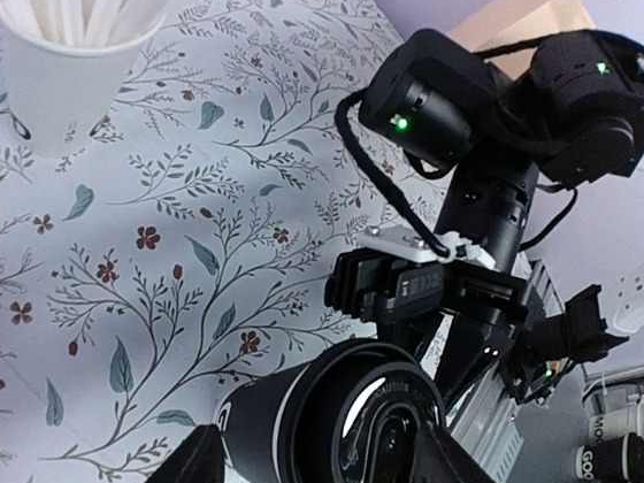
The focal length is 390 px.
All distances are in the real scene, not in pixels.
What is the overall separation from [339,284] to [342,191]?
8.49 inches

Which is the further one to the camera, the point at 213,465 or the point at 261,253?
the point at 261,253

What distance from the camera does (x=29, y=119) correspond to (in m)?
0.165

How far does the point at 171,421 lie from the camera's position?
202mm

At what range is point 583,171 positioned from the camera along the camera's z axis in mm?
178

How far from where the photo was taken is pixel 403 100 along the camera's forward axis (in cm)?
19.1

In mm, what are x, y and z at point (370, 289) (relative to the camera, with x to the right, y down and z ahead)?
(19, 19, 151)

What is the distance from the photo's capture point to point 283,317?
0.277 m

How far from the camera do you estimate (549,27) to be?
313mm

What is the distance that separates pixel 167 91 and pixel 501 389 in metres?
0.480

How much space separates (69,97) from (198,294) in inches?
5.65

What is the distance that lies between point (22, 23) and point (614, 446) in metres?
0.856

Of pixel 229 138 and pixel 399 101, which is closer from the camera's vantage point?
pixel 399 101

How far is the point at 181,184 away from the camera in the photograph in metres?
0.262

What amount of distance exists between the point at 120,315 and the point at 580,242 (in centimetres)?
69.9

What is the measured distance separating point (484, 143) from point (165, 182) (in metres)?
0.212

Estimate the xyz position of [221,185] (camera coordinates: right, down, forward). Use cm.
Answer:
(-7.5, -4.1, 28.3)

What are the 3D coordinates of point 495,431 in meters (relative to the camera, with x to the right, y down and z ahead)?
(0.202, 0.221, 0.390)

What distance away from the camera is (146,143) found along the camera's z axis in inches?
10.00

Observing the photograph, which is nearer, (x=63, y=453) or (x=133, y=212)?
(x=63, y=453)

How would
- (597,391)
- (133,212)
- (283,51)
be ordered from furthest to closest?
(597,391) → (283,51) → (133,212)

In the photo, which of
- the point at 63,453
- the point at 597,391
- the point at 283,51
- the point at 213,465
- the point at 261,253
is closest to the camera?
the point at 213,465

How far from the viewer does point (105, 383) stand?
7.34 inches
